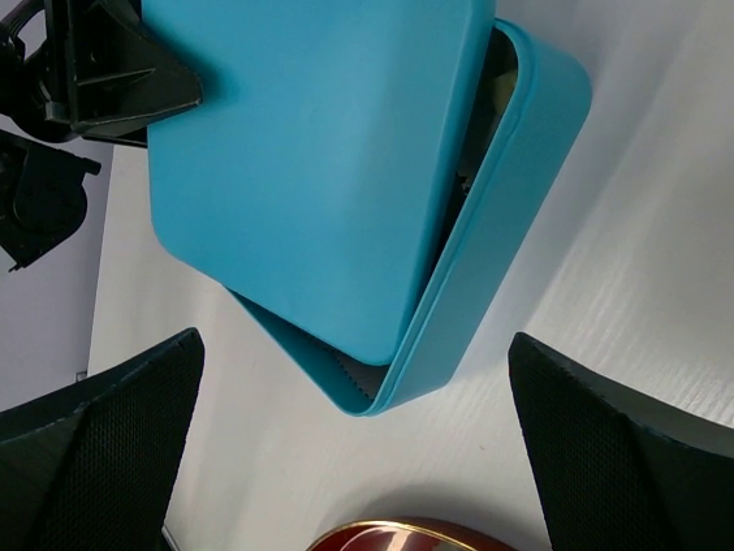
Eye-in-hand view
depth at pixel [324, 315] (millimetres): 245
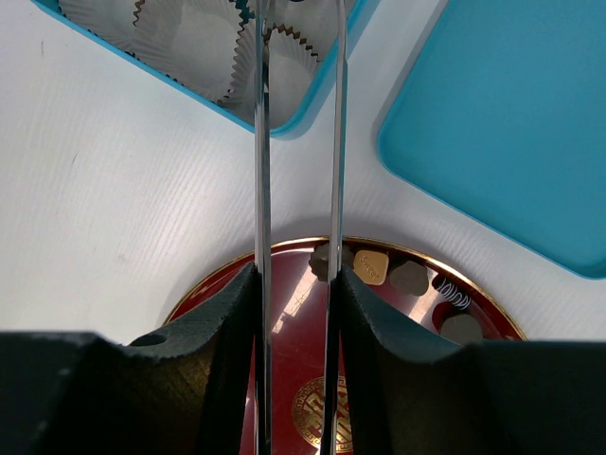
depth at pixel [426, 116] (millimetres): 246
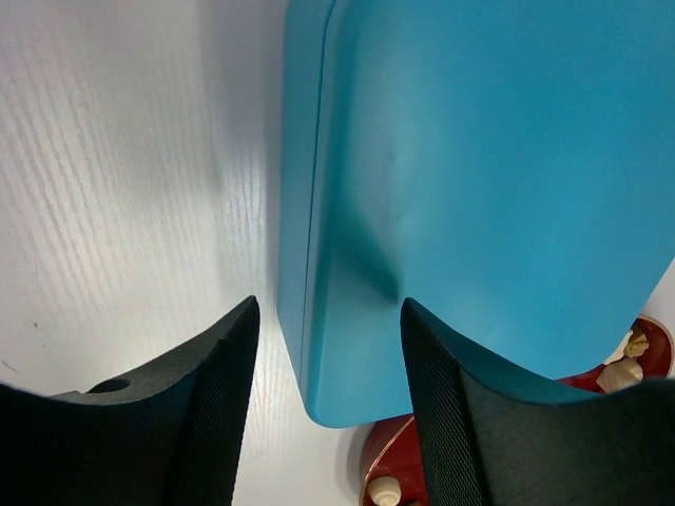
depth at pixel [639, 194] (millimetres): 159
